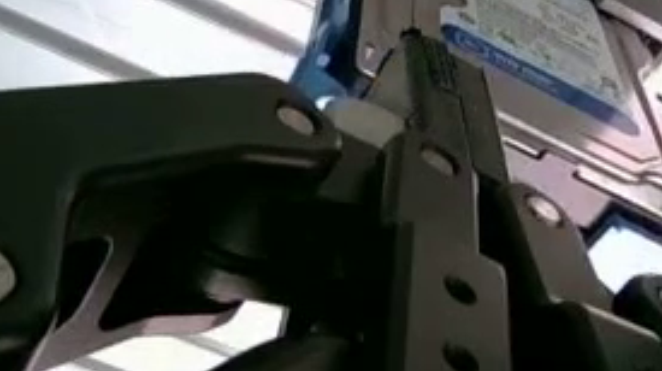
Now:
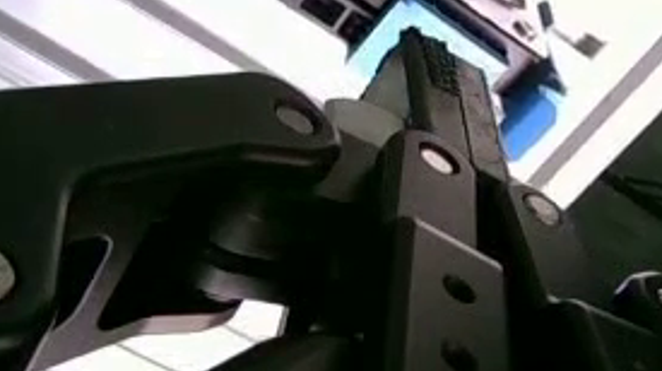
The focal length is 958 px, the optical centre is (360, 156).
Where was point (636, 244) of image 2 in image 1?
out of view
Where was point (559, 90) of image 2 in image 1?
out of view
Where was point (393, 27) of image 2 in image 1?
[605, 247]
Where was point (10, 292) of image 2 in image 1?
on the gripper
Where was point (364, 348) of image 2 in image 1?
on the gripper
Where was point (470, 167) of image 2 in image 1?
on the gripper
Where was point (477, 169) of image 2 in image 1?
on the gripper
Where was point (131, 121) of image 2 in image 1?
on the gripper
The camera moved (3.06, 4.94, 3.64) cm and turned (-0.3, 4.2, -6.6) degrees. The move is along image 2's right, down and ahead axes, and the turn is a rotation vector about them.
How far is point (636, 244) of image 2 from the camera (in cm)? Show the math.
In image 1: out of view, so can't triangulate
Estimated depth ≈ 139.4 cm
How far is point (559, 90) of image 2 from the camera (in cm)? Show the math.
In image 1: out of view, so can't triangulate
Estimated depth ≈ 19.4 cm
